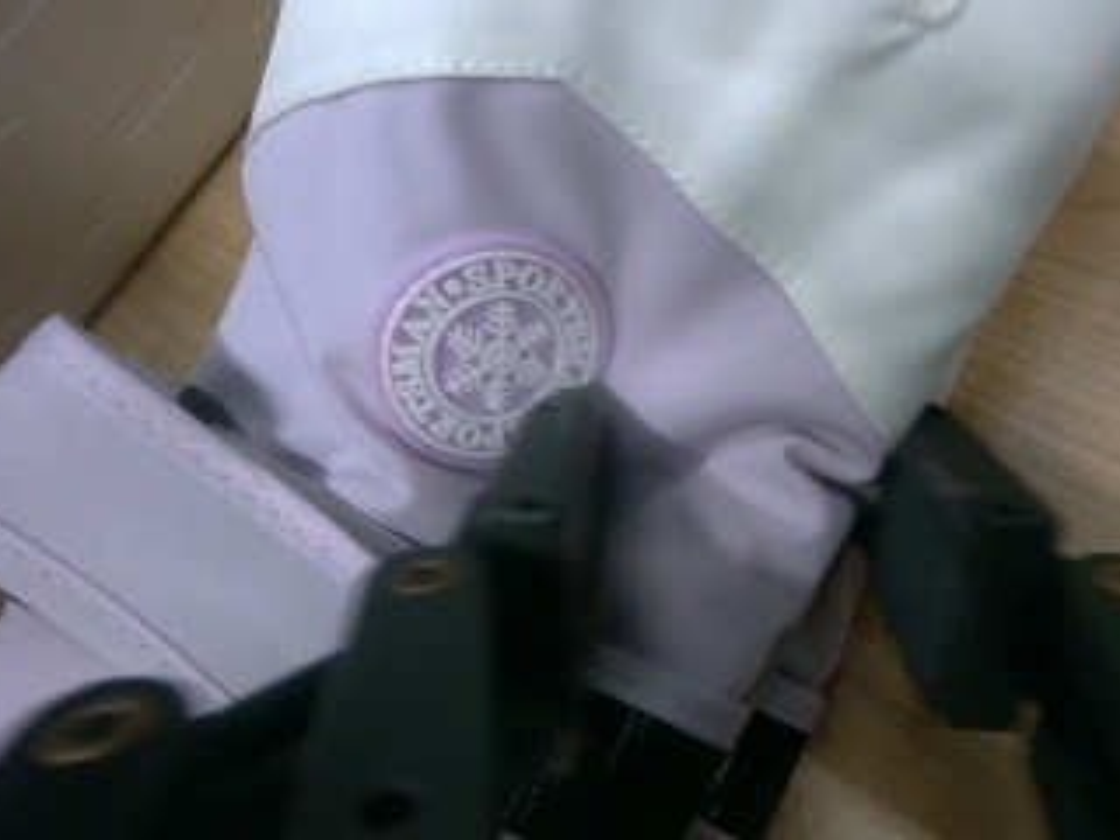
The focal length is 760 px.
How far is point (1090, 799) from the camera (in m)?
0.062
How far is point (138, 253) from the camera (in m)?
0.186
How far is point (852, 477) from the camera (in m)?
0.090
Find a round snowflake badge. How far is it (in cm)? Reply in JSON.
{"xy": [495, 351], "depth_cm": 9.1}
